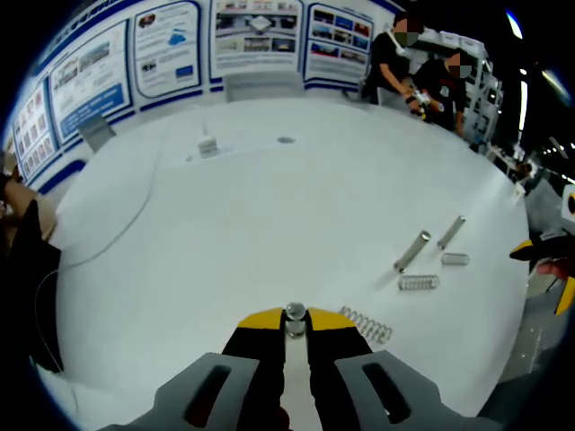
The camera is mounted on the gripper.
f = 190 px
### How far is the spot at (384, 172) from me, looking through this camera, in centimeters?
~33.2 cm

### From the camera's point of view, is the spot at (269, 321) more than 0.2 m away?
no

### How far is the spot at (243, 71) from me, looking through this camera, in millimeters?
~1447 mm

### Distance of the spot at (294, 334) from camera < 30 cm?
yes

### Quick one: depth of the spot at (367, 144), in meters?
~0.430 m

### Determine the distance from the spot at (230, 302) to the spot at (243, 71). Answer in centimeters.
~207.6 cm

